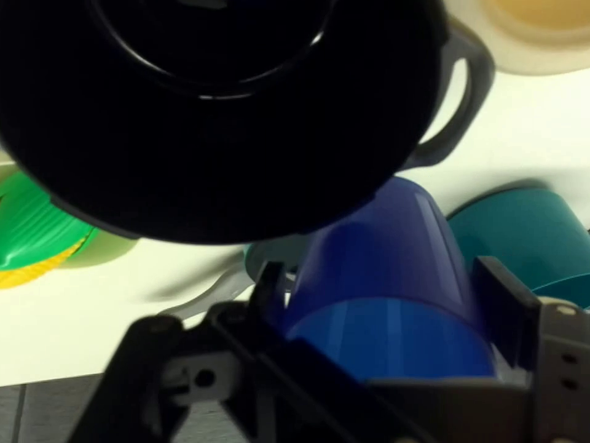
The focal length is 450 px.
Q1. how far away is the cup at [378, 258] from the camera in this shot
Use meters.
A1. About 0.145 m from the camera.

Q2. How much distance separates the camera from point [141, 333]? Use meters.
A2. 0.108 m from the camera.

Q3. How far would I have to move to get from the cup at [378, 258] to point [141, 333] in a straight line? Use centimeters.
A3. About 7.5 cm, straight-line.

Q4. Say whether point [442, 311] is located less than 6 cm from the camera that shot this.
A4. No

